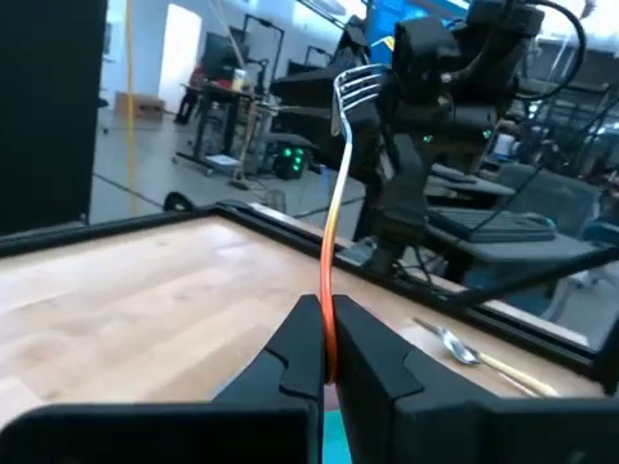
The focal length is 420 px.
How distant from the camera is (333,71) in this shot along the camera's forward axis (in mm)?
388

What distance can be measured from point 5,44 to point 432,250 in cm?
212.6

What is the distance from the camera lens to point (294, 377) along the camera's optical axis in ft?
0.212

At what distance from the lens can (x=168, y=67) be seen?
525.6 centimetres

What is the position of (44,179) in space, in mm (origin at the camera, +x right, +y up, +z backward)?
(-1578, 311, -2373)

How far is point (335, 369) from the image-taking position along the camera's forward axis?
0.306ft

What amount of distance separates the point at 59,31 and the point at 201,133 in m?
2.843

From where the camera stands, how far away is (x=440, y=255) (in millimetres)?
1012

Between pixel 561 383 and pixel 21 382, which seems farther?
pixel 561 383

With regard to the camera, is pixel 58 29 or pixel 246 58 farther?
pixel 246 58

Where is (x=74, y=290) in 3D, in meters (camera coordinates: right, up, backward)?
(-0.291, -0.073, -0.495)

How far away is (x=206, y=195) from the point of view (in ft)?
13.734

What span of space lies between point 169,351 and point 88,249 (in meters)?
0.264

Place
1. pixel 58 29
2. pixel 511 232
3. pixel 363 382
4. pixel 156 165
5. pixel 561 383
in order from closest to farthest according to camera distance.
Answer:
pixel 363 382 → pixel 561 383 → pixel 511 232 → pixel 58 29 → pixel 156 165

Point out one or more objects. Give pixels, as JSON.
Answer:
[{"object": "fork", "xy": [342, 181]}]

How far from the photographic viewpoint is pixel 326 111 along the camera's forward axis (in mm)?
396

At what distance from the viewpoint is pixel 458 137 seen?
399 millimetres

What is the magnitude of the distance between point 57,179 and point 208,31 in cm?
336.5
